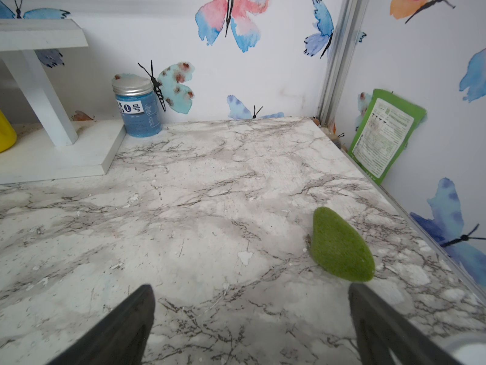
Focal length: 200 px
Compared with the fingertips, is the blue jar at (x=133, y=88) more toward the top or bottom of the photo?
Top
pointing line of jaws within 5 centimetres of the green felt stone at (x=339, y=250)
No
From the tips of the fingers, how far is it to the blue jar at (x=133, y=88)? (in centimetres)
36.1
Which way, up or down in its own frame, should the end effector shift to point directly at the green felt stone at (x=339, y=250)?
down
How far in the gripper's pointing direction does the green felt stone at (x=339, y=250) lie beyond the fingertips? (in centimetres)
8.5
